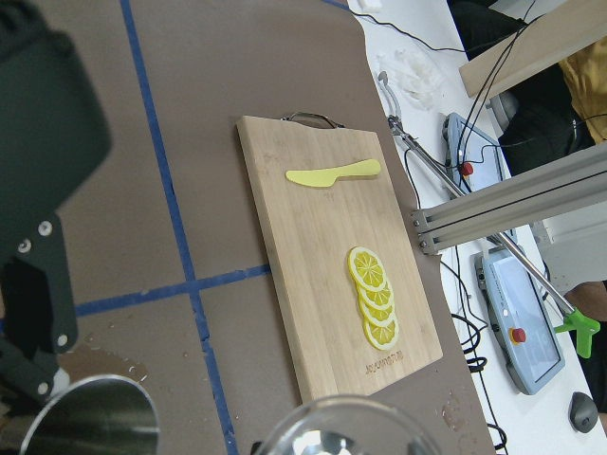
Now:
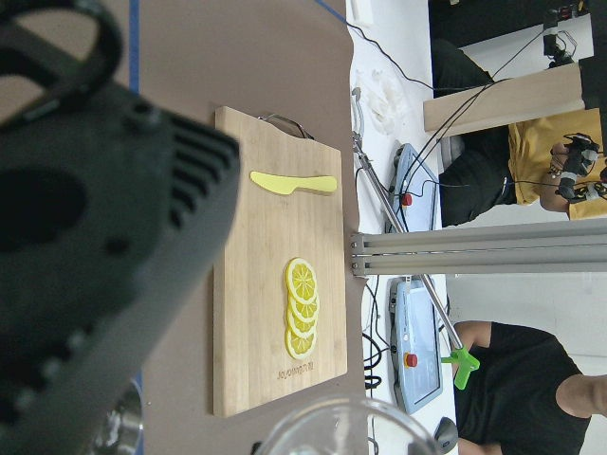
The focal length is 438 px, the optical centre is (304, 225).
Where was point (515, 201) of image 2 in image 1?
[593, 143]
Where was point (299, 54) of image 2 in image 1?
[308, 50]
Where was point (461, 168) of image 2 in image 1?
[521, 124]
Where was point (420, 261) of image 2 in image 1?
[494, 219]
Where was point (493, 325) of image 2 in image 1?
[605, 285]
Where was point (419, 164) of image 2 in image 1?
[470, 130]
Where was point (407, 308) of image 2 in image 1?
[499, 281]
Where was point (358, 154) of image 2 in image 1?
[401, 136]
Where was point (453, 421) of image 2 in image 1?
[588, 395]
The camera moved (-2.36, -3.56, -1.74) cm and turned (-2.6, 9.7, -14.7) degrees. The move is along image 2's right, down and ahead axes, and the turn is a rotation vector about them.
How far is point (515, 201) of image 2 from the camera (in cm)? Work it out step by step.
In image 1: (593, 143)
Lens distortion: small
With the camera's turn undone = (593, 143) rotated by (2.6, -9.7, 14.7) degrees = (511, 192)
Shift in y = 192 - 201 = -9 px, too small to triangulate
Depth by eye ≈ 163.3 cm
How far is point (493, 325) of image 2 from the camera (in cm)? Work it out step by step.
In image 1: (605, 285)
Lens distortion: small
With the camera's turn undone = (605, 285) rotated by (2.6, -9.7, 14.7) degrees = (486, 319)
Shift in x = 486 - 493 = -7 px, too small to triangulate
Depth by eye ≈ 162.3 cm
